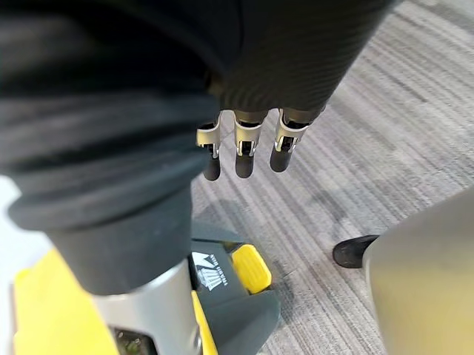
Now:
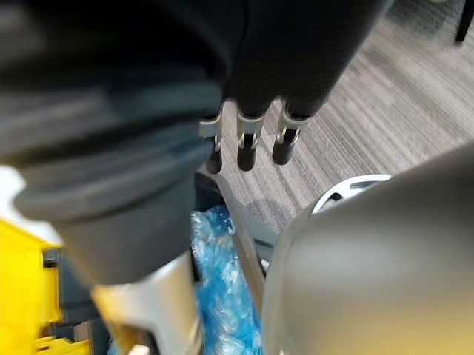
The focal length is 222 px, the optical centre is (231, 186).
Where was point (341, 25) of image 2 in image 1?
on the gripper
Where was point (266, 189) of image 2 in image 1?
[219, 191]
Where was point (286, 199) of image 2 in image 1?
[235, 197]
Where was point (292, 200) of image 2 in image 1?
[240, 198]
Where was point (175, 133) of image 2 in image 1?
on the gripper
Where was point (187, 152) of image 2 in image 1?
on the gripper
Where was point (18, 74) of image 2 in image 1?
on the gripper
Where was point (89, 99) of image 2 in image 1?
on the gripper
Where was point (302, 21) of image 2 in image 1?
on the gripper
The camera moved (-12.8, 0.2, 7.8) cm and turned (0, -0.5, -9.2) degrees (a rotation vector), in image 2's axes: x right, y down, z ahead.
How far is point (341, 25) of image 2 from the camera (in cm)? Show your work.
Match in image 1: it moves with the camera, so can't triangulate
Estimated depth: about 5.2 cm
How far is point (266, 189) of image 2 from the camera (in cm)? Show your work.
Match in image 1: (219, 191)
Lens distortion: small
Without the rotation = (219, 191) rotated by (0, 0.5, 9.2) degrees = (220, 189)
Disparity in x = 220 - 266 = -46 px
Pixels from centre = 220 - 231 = -11 px
Depth = (focal length * move right - pixels from centre * move ahead) / disparity = (222 * (-12.8) - (-11) * 7.8) / (-46) = (-2841.6 - (-85.8)) / (-46) = -2755.8 / (-46) = 59.9 cm
